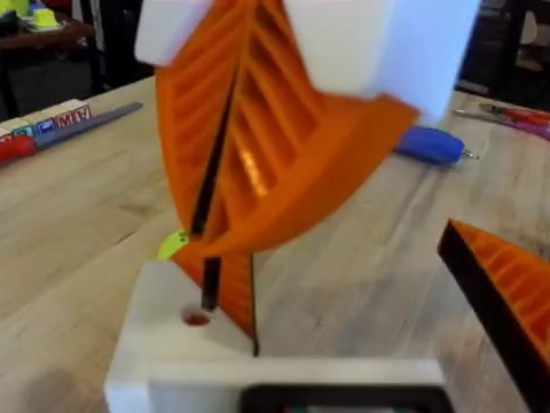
Prompt: How far into the scene is point <437, 187>, counting from the camera?
Options: 38 centimetres | 56 centimetres
Response: 56 centimetres

Prompt: How far into the scene is the white holder at <173, 344>, counting from the camera?
Options: 18 centimetres | 10 centimetres | 32 centimetres | 56 centimetres
Response: 10 centimetres

Prompt: How far into the scene is the thin dark screw at <211, 275>, counting from the camera?
Options: 14 centimetres | 31 centimetres | 6 centimetres
Response: 14 centimetres

Prompt: How far into the scene is point <156, 217>, counting from the camera?
Options: 45 centimetres | 32 centimetres | 64 centimetres
Response: 45 centimetres

Prompt: How far into the scene is point <493, 388>, counting from the camera?
Options: 80 centimetres | 21 centimetres | 51 centimetres | 33 centimetres
Response: 33 centimetres

Prompt: How far into the scene is point <62, 378>, counting from the camera?
Options: 56 centimetres | 29 centimetres
Response: 29 centimetres

Prompt: Point <309, 163> and point <89, 84>: which one is nearer to the camera?
Options: point <89, 84> | point <309, 163>
Response: point <309, 163>

Prompt: Looking at this photo, what's the depth of point <340, 95>?
Options: 9 centimetres | 18 centimetres
Response: 9 centimetres

